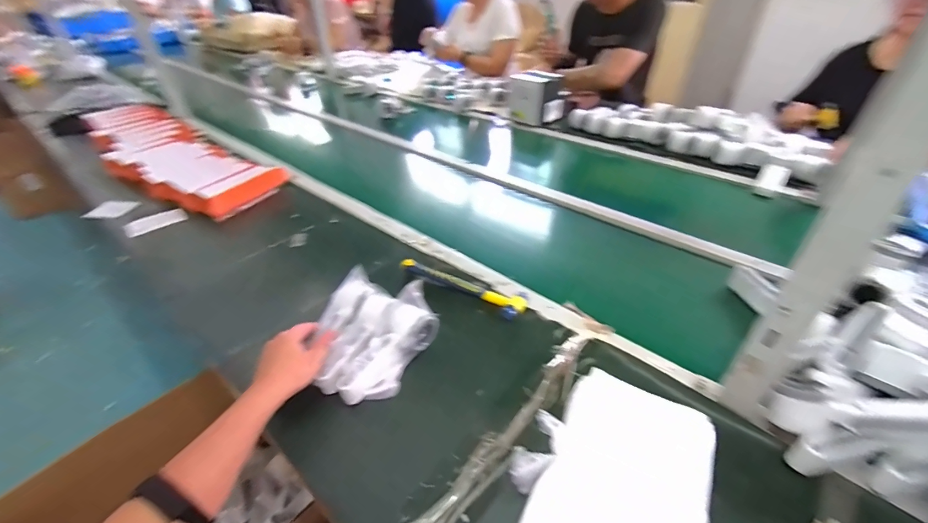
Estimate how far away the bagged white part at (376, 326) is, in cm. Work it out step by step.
Edge pixels: (358, 264), (358, 403)
Actual span ≈ 20.5 cm
Span in the image = 403 - 264 = 139 px
Focal length ≈ 400 px
Depth = focal length × actual span / span in the image = 400 × 20.5 / 139 = 59.0 cm
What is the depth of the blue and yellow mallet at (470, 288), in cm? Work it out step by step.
Edge pixels: (400, 267), (526, 309)
Actual span ≈ 24.1 cm
Span in the image = √((526 - 400)² + (309 - 267)²) = 133 px
Depth = focal length × actual span / span in the image = 400 × 24.1 / 133 = 72.5 cm
